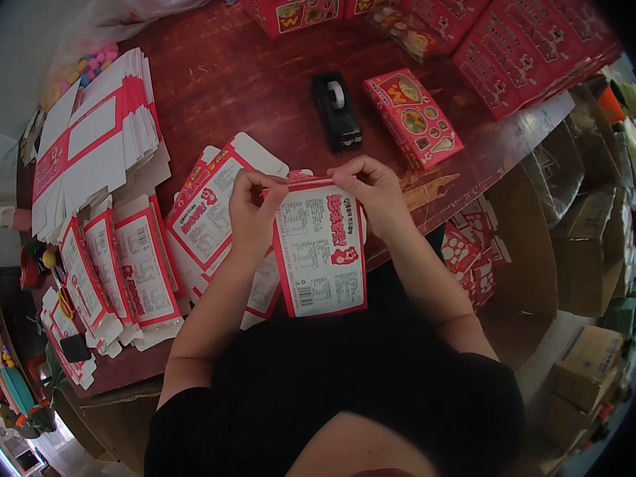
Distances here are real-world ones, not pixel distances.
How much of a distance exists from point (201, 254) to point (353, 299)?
282 mm

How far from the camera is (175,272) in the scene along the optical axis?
0.398m

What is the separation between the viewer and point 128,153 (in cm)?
33.1

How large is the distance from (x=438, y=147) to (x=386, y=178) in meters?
0.203

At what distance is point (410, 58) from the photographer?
453mm

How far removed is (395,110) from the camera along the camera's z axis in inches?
15.40

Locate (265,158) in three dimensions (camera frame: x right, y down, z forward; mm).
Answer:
(-94, -147, 425)

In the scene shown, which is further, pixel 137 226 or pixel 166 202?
pixel 166 202

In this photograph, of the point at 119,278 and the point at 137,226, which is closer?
the point at 119,278

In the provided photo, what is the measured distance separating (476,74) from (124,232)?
873mm

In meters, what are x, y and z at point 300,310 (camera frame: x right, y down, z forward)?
(-0.024, 0.107, 0.353)

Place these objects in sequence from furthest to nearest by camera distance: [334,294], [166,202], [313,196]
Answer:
[166,202]
[334,294]
[313,196]

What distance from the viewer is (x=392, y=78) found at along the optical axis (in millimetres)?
407

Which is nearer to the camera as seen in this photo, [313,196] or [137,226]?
[313,196]

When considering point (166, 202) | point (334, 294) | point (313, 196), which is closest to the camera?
point (313, 196)

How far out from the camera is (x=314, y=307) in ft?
1.160

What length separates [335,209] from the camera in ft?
1.036

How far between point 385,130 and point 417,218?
187 mm

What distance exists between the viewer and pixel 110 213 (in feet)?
1.057

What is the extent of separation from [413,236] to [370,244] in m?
0.150

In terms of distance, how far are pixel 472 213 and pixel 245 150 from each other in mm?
992

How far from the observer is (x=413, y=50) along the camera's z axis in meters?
0.439

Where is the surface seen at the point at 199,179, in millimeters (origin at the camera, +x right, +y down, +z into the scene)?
(-232, -116, 429)
